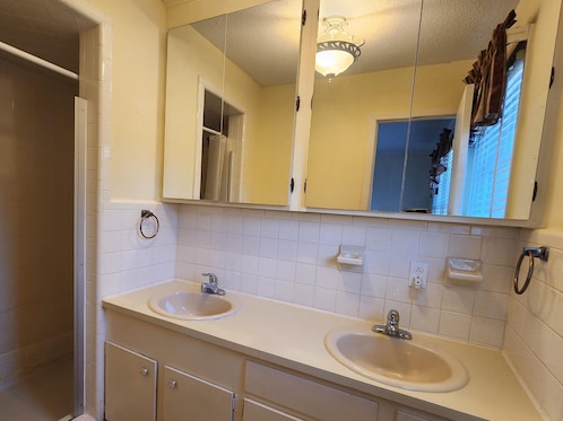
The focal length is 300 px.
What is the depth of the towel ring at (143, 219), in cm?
169.3
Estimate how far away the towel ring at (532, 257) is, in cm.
89.6
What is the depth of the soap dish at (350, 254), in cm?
140.0
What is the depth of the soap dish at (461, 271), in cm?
119.5
